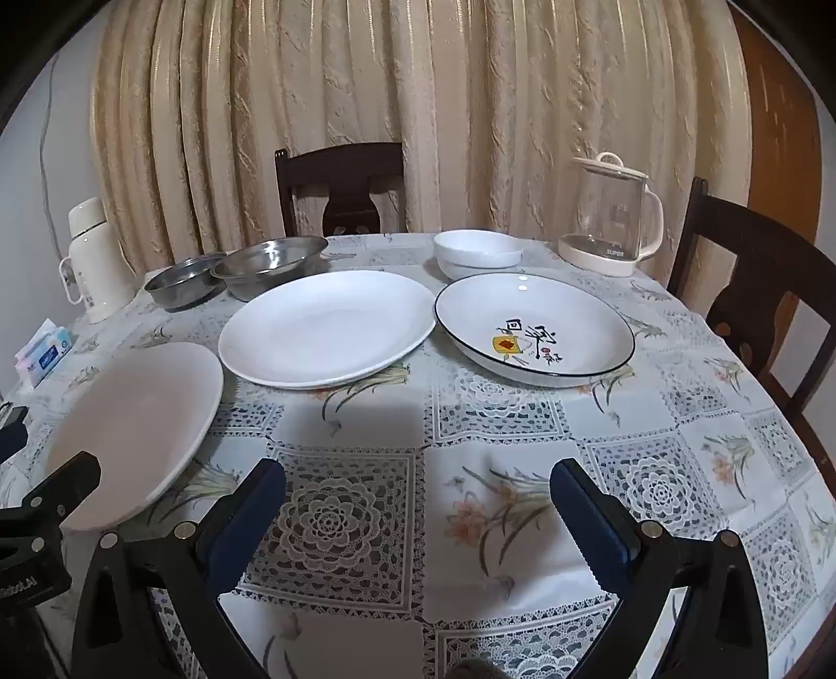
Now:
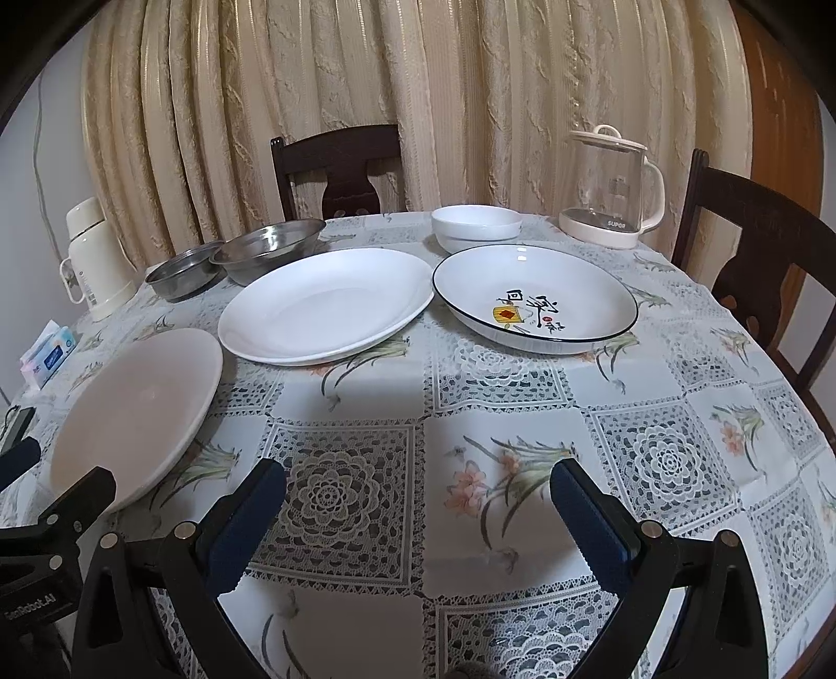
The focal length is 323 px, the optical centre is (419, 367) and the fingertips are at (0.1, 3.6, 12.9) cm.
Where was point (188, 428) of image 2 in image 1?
[190, 444]
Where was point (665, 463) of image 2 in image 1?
[656, 494]
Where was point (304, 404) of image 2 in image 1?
[305, 428]
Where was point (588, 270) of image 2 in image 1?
[586, 302]
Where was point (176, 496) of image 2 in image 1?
[175, 513]
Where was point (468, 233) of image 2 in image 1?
[470, 260]
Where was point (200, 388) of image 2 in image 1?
[201, 404]
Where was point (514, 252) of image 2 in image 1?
[515, 281]
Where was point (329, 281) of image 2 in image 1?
[331, 302]
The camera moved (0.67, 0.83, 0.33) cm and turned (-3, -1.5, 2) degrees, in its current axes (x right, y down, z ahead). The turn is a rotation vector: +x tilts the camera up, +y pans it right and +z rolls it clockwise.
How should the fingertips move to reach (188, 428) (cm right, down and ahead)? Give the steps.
In image 1: (190, 444)
Lens distortion: large, but it has little effect on this depth
With the camera's turn undone = (190, 444) rotated by (3, 1.5, -2) degrees = (207, 433)
Shift in x = 207 - 188 = 19 px
Pixels from centre = 207 - 419 = -212 px
Depth = (focal length * move right - pixels from centre * move ahead) / shift = (323 * 0.67 - (-212) * 0.33) / 19 = (216.41 - (-69.96)) / 19 = 286.37 / 19 = 15.1 cm
Right of the camera: about -13.5 cm
Down from the camera: about 3.6 cm
From the fingertips = (right, down, depth) - fingertips = (-13.5, 3.6, 15.1) - (0.1, 3.6, 12.9) = (-13.6, 0.0, 2.2) cm
Between the fingers? no
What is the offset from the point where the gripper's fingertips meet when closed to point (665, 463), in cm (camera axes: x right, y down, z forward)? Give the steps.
In image 1: (656, 494)
Lens distortion: too large to triangulate
Depth: about 14.4 cm
Right of the camera: about 14.6 cm
Down from the camera: about 5.7 cm
From the fingertips = (right, down, depth) - fingertips = (14.6, 5.7, 14.4) - (0.1, 3.6, 12.9) = (14.5, 2.1, 1.5) cm
Between the fingers? no
